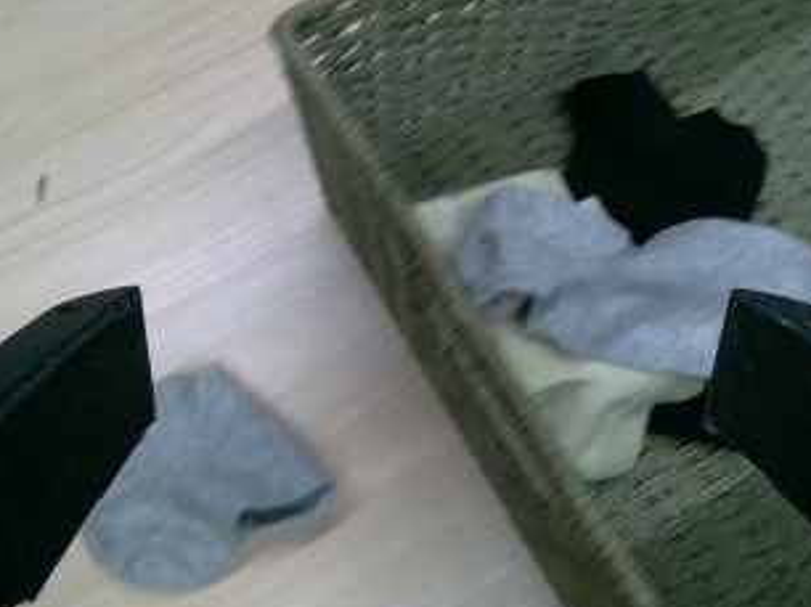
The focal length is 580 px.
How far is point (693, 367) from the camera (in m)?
0.219
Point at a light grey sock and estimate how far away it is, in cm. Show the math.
Location: (218, 478)
Opposite edges: (117, 574), (274, 417)
Size in the image = sqrt((274 - 117)**2 + (574 - 417)**2) = 222 px
True size ~ 9.6 cm
Depth = focal length * true size / size in the image = 580 * 9.6 / 222 = 25.1 cm
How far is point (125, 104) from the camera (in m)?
0.309
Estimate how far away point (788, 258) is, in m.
0.219
